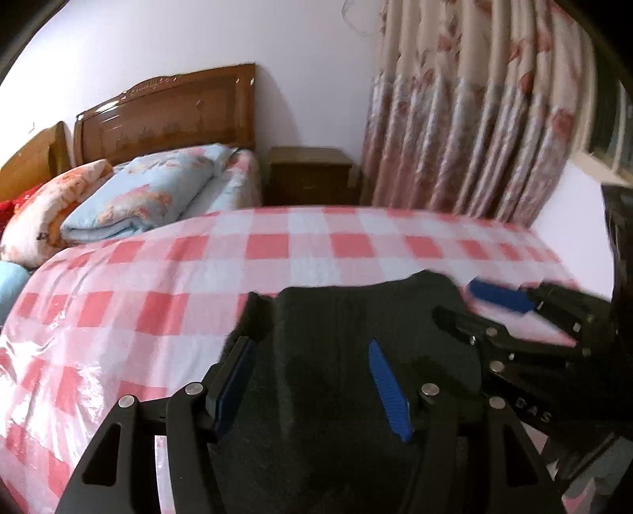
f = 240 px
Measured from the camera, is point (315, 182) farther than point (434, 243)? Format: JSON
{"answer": true}
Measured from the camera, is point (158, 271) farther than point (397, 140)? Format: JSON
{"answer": false}
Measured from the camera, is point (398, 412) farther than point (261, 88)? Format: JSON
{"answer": false}
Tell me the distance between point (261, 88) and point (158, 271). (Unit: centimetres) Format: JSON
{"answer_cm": 152.0}
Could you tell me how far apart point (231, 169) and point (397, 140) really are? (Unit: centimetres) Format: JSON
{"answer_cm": 86.3}
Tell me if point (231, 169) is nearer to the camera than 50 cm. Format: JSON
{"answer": false}
